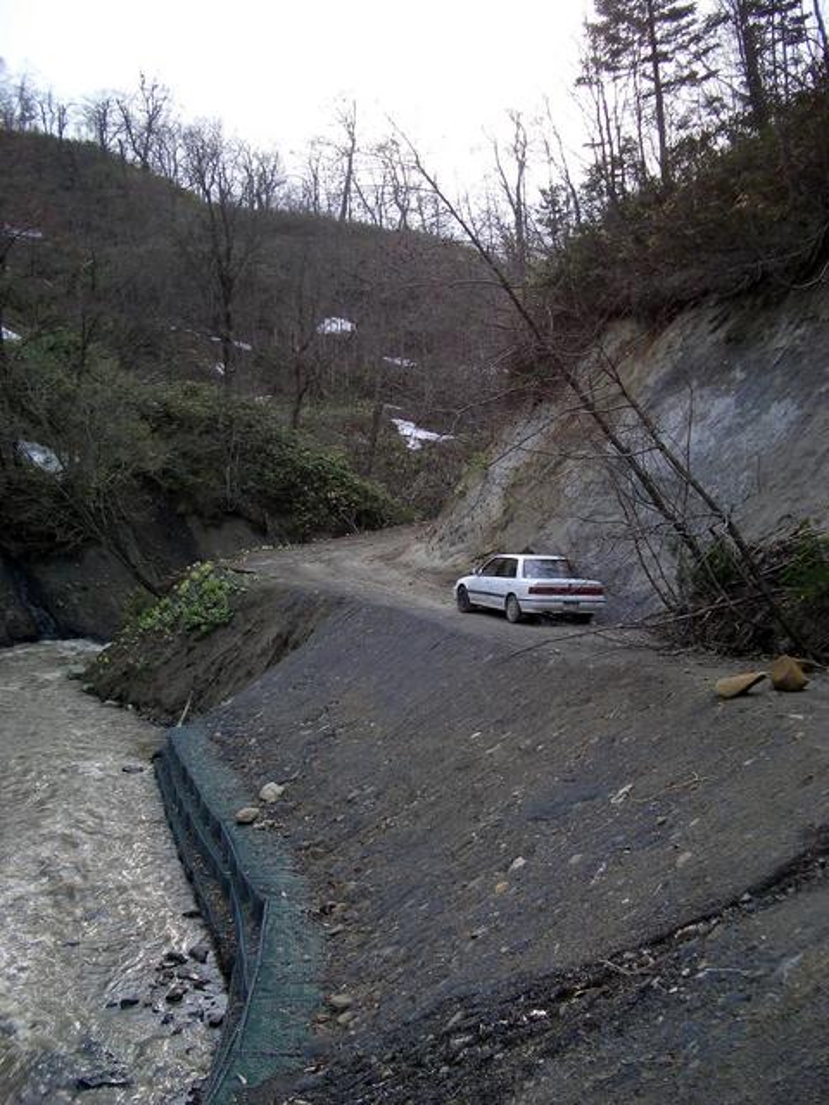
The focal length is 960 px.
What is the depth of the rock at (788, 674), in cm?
732.4
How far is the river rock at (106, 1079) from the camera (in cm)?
632.8
